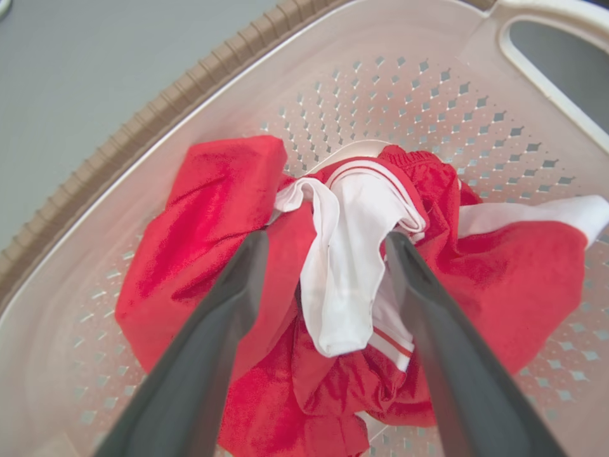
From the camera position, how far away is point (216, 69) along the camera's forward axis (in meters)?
0.13

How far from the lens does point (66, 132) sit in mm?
309

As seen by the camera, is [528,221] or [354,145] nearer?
[528,221]

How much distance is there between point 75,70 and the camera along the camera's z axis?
31.4cm

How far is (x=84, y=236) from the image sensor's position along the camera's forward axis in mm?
140

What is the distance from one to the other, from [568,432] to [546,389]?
25mm

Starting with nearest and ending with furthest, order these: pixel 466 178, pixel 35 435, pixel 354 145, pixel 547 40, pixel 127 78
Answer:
pixel 547 40 < pixel 35 435 < pixel 466 178 < pixel 354 145 < pixel 127 78

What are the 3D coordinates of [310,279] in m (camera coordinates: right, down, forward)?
(0.004, 0.027, 0.166)

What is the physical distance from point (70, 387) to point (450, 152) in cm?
25.6

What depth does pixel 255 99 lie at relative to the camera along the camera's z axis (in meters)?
0.15

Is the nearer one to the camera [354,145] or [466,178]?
[466,178]

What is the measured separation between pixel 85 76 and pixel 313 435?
0.38 metres

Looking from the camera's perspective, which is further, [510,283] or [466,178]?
[466,178]

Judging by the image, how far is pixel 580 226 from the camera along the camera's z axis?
0.11 meters

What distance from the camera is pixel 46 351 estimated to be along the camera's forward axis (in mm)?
150

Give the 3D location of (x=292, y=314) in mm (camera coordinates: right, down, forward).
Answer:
(-6, 48, 176)

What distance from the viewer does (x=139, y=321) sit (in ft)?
0.49

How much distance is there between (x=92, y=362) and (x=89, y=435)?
1.36 inches

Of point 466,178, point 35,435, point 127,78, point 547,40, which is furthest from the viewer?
point 127,78

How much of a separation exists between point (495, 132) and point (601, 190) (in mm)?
60

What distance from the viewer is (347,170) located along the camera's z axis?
18.0cm

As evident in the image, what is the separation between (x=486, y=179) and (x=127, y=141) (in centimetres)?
20.5

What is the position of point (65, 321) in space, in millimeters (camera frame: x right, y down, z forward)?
(-114, 44, 156)
